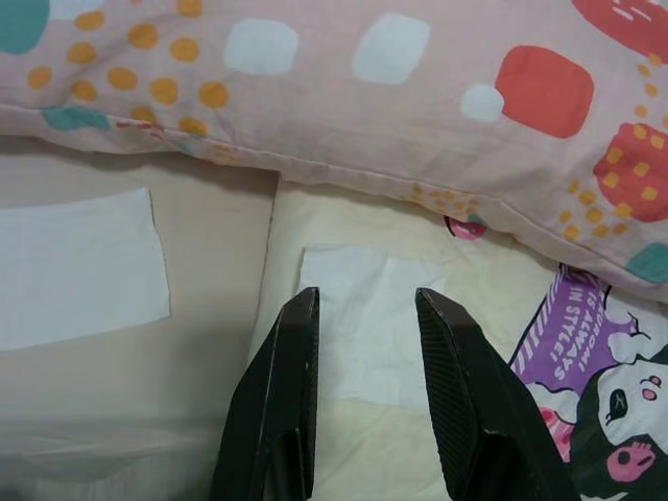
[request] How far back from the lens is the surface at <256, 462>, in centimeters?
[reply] Somewhere near 6.3 cm.
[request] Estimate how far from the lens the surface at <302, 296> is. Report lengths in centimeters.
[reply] I'd say 10.6 cm.
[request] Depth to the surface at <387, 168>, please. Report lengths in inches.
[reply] It's 10.3 in away.
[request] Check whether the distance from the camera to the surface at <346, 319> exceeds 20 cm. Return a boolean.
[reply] True
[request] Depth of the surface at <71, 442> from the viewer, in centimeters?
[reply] 26.8 cm.
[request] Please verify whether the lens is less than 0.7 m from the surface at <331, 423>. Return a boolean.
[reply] True
